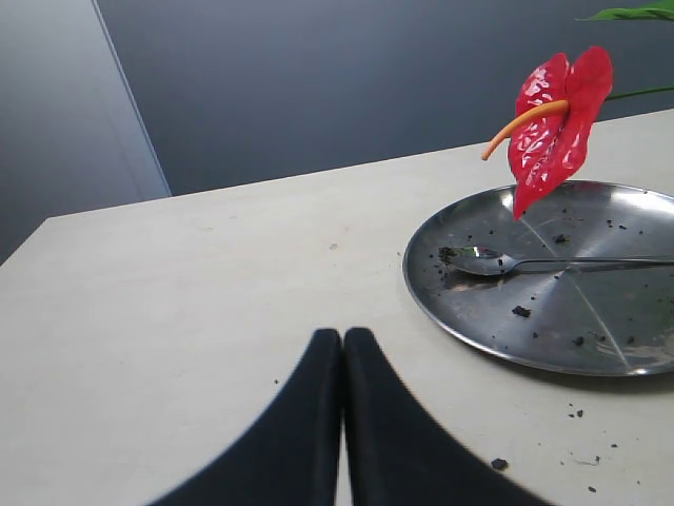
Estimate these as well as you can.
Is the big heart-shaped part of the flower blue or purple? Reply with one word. Red
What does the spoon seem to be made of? It seems to be made of shiny metal.
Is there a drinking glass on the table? No, there isn't one.
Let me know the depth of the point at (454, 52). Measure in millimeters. Depth: 1017 millimetres.
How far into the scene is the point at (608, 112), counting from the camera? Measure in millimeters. Somewhere near 1012 millimetres.
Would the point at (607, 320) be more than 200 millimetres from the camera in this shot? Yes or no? yes
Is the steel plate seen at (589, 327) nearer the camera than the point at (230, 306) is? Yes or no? yes
